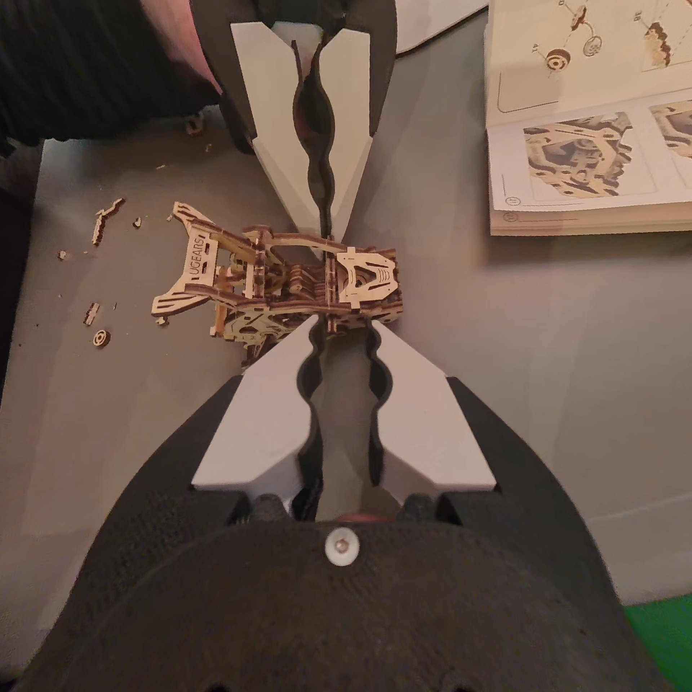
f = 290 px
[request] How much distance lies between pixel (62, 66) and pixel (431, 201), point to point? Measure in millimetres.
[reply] 320 millimetres
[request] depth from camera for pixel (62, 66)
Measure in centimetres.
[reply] 23.5 centimetres
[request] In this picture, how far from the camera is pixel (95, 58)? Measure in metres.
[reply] 0.228 metres
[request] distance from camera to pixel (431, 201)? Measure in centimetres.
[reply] 17.6 centimetres
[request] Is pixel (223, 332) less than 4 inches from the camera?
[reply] no
